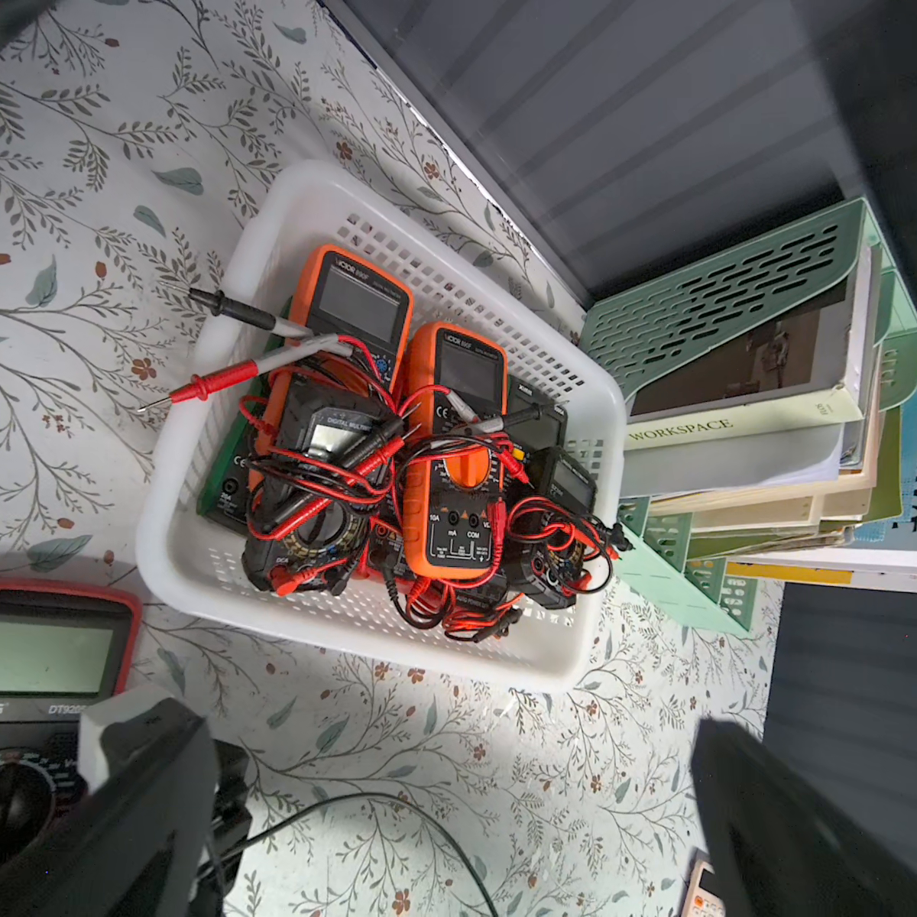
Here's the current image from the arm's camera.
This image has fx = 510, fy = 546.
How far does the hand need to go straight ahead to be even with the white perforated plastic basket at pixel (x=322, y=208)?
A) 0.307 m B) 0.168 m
A
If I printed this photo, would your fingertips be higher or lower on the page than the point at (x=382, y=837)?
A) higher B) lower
A
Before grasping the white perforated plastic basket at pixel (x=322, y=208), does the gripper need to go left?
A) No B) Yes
B
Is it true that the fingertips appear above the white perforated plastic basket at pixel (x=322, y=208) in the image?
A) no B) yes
A
